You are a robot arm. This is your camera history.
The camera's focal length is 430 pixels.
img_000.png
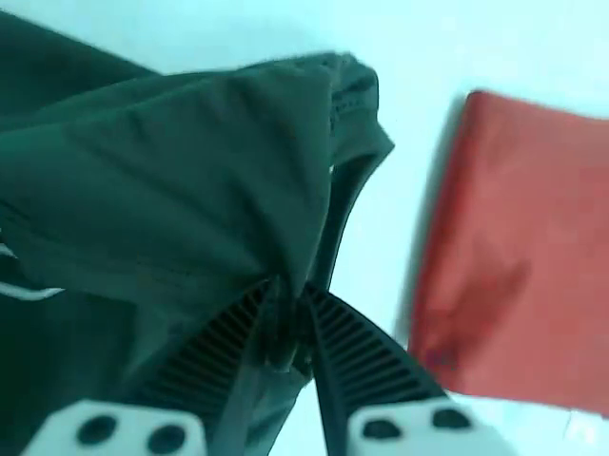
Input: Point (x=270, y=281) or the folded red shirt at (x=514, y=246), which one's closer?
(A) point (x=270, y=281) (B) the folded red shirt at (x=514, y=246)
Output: (A) point (x=270, y=281)
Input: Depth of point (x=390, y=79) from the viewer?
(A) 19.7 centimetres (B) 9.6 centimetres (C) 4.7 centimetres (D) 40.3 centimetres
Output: (A) 19.7 centimetres
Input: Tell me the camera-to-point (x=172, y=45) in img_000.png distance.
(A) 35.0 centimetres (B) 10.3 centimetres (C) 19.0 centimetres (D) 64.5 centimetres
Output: (C) 19.0 centimetres
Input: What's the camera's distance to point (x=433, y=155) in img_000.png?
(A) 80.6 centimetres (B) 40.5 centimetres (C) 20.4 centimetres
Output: (C) 20.4 centimetres
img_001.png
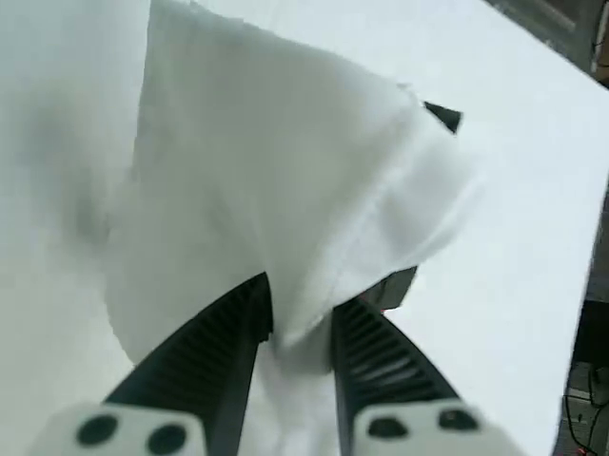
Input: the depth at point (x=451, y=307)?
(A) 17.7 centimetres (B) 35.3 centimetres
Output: (B) 35.3 centimetres
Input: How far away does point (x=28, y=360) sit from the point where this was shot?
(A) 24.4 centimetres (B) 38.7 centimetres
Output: (A) 24.4 centimetres
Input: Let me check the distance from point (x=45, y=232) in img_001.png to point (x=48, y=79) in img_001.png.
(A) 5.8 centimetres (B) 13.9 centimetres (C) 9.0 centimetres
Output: (C) 9.0 centimetres
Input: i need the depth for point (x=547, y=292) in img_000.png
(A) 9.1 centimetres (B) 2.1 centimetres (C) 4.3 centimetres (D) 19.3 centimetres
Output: (D) 19.3 centimetres
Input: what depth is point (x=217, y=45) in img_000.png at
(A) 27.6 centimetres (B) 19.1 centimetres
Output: (B) 19.1 centimetres
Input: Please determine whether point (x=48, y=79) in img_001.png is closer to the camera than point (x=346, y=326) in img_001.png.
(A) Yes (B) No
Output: (B) No
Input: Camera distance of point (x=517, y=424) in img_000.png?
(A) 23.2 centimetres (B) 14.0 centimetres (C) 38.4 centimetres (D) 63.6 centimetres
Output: (A) 23.2 centimetres
